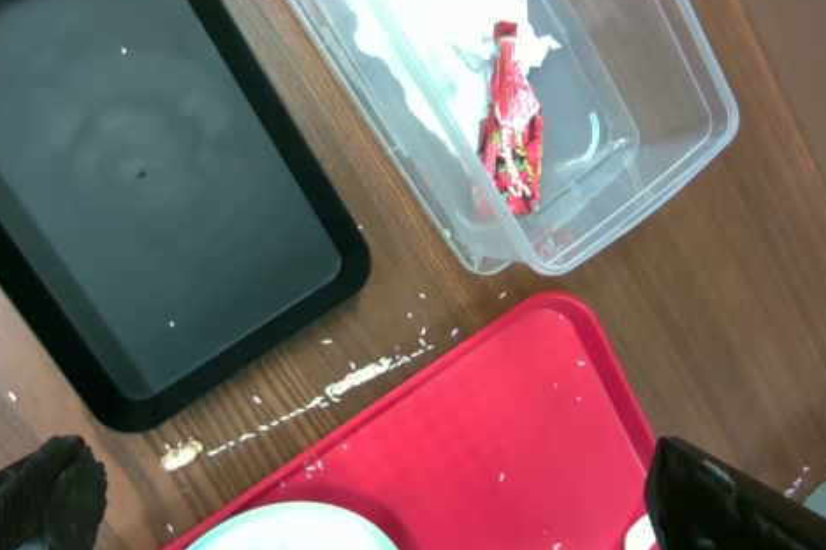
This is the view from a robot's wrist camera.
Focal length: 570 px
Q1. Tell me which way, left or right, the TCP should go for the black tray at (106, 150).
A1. Looks like left.

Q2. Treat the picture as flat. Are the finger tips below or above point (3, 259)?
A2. The finger tips appear below point (3, 259) in the picture.

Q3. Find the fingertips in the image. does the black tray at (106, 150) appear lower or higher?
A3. In the image, the black tray at (106, 150) appears higher than the fingertips.

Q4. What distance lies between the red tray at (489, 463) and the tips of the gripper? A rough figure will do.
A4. It measures 0.37 m.

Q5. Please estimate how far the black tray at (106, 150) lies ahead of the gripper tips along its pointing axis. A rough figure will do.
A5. 0.28 m more.

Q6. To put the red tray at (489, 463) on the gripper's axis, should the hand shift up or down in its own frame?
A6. It's down.

